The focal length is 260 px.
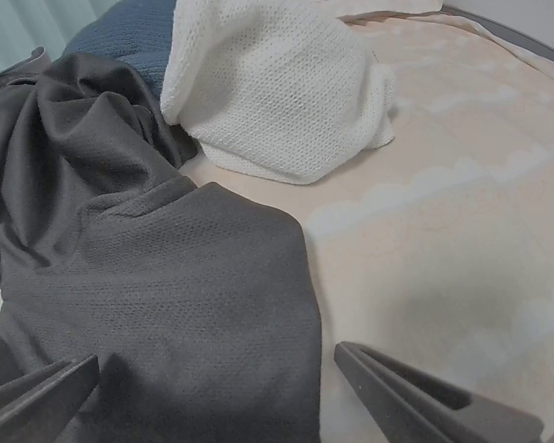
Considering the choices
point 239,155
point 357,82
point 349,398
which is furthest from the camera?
point 239,155

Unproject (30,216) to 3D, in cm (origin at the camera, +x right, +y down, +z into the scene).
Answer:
(-15.0, -0.4, 11.3)

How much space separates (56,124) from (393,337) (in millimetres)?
169

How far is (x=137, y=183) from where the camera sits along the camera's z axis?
100 mm

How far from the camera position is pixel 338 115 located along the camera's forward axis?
124 millimetres

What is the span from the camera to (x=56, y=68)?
102 millimetres

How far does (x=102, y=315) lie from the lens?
3.35 inches

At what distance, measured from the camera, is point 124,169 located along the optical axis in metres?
0.097

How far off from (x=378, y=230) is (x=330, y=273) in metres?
0.030

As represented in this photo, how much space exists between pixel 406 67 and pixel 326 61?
17.9 cm

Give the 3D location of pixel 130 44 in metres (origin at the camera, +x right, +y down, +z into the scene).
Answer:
(-0.094, -0.125, 0.138)

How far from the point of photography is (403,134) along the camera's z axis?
15.7cm

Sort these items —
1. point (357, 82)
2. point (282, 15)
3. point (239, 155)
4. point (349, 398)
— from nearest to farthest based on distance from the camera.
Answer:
point (349, 398), point (282, 15), point (357, 82), point (239, 155)

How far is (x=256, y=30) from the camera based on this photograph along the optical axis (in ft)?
0.316

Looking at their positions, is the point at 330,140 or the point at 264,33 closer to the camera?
the point at 264,33

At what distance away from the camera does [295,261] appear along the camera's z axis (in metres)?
0.097

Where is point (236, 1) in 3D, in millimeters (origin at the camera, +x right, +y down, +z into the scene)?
(-11, -92, 88)

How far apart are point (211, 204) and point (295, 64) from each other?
0.241 feet

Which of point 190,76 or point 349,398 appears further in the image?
point 190,76

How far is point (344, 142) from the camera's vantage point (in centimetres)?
12.9

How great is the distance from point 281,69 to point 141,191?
82mm

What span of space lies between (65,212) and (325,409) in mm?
166

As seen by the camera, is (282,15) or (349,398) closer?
(349,398)
